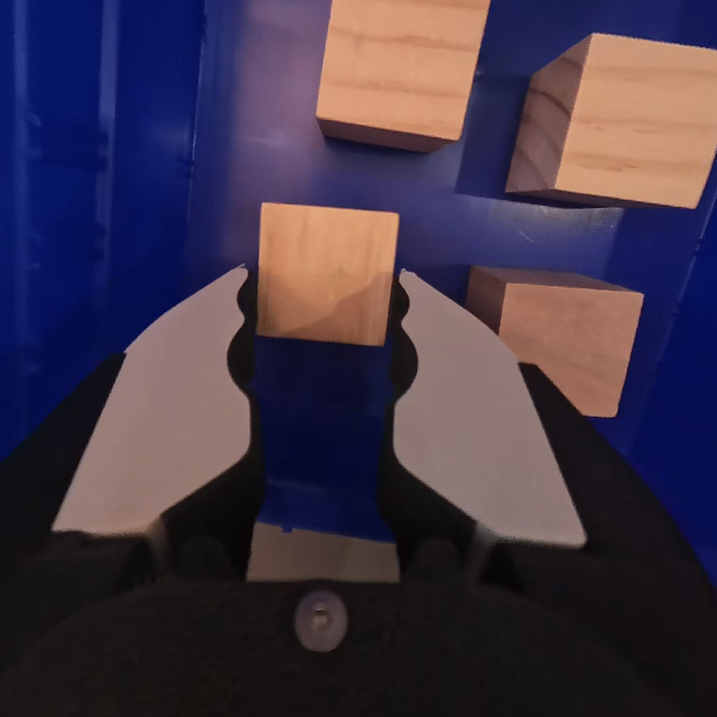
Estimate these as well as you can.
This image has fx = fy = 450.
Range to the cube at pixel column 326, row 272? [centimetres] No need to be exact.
13cm

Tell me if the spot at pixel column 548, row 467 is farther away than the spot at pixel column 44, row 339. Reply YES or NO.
NO

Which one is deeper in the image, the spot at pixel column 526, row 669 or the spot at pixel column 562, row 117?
the spot at pixel column 562, row 117

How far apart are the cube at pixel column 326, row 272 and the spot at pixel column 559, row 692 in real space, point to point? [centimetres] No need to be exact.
10cm

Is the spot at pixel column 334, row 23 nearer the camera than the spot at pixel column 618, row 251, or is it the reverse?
the spot at pixel column 334, row 23

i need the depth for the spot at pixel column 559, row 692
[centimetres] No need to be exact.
5cm

